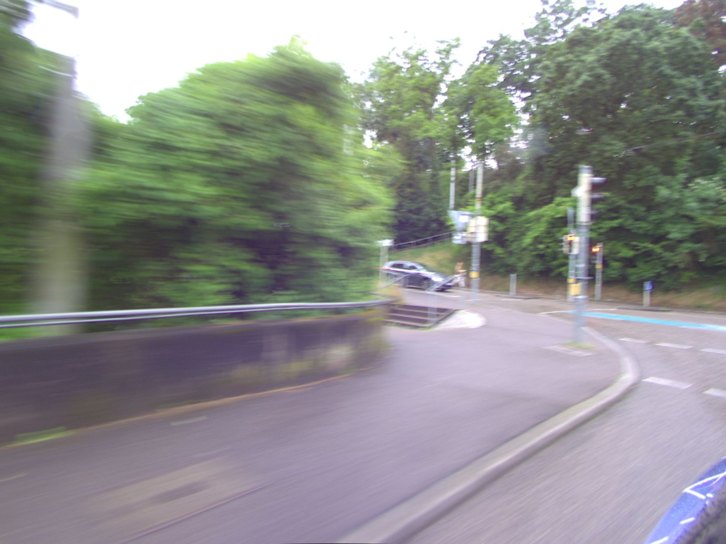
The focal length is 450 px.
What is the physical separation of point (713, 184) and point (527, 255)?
33.2ft

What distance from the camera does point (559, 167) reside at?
102 ft

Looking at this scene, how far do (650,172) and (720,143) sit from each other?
10.2 m

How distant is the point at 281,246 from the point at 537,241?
88.0 ft

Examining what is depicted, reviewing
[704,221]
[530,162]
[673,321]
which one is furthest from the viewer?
[530,162]

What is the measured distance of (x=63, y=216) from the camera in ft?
13.0

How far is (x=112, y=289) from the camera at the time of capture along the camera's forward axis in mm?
4955

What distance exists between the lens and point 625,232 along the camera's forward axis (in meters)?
27.9

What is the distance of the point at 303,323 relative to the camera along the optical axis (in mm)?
5116

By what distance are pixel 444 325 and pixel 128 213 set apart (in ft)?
30.9

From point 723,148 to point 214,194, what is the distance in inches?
1307

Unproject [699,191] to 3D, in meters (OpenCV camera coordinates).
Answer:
(18.59, -4.31, 26.06)

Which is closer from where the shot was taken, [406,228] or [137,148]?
[137,148]

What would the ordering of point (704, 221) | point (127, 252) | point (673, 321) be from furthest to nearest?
point (704, 221) → point (673, 321) → point (127, 252)

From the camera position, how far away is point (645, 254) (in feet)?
92.7

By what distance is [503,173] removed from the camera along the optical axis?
3489 centimetres

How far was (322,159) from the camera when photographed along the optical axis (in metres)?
4.89

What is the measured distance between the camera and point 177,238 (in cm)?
579

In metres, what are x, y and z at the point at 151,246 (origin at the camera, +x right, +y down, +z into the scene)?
(-2.50, -0.29, 5.19)

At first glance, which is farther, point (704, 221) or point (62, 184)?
point (704, 221)

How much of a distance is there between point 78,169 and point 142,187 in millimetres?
642

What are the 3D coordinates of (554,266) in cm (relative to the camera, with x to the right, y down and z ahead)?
(1263, -37, 3059)

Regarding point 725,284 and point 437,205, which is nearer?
point 725,284
